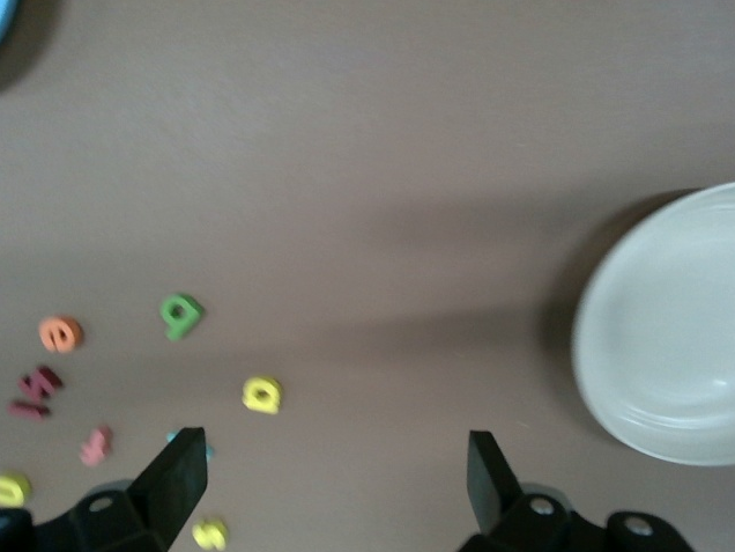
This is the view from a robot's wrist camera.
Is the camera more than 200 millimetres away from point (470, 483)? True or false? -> False
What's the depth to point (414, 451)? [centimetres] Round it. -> 35 centimetres
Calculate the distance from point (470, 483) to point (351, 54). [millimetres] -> 249 millimetres
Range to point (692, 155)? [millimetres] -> 281 millimetres
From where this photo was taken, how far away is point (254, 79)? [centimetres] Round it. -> 28 centimetres
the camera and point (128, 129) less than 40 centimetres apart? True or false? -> True
